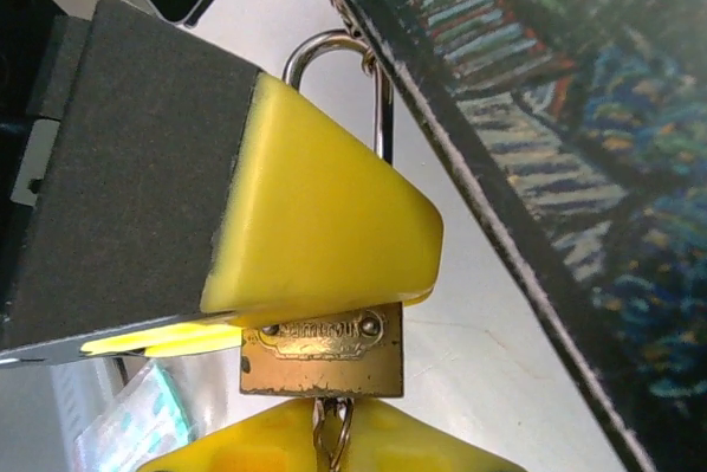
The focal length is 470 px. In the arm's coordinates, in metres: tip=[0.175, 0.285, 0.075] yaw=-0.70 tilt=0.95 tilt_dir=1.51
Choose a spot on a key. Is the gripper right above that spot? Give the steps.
Key: at (331, 434)
Going straight down, the gripper lands at: (468, 404)
Offset right in the picture ≈ 0.004 m
Offset up in the picture ≈ -0.002 m
Picture right, in the arm's axes = (cos(yaw), sin(yaw)) = (cos(-0.70), sin(-0.70)) = (0.765, -0.644)
Picture up, in the arm's axes = (-sin(yaw), cos(yaw)) = (0.644, 0.765)
Move = offset right · picture right + offset up · picture up = 0.004 · (0.765, -0.644) + (-0.002) · (0.644, 0.765) = (0.002, -0.004) m
New position = tip + move = (0.175, 0.285) + (0.002, -0.004) = (0.177, 0.281) m
Length of the move = √(0.002² + (-0.004)²) = 0.004 m
Lined up (within 0.02 m)? 0.004 < 0.02, so yes
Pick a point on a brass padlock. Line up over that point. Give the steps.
Brass padlock: at (323, 350)
Going straight down, the gripper lands at: (468, 404)
Offset right in the picture ≈ 0.009 m, after correcting for the viewing angle (in raw pixels, the point is left of the landing spot)
Offset up in the picture ≈ 0.013 m
Picture right, in the arm's axes = (cos(yaw), sin(yaw)) = (cos(-0.70), sin(-0.70)) = (0.765, -0.644)
Picture up, in the arm's axes = (-sin(yaw), cos(yaw)) = (0.644, 0.765)
Move = offset right · picture right + offset up · picture up = 0.009 · (0.765, -0.644) + 0.013 · (0.644, 0.765) = (0.015, 0.004) m
New position = tip + move = (0.175, 0.285) + (0.015, 0.004) = (0.190, 0.289) m
Length of the move = √(0.015² + 0.004²) = 0.016 m
Lined up before moving (within 0.02 m)? 0.016 < 0.02, so yes
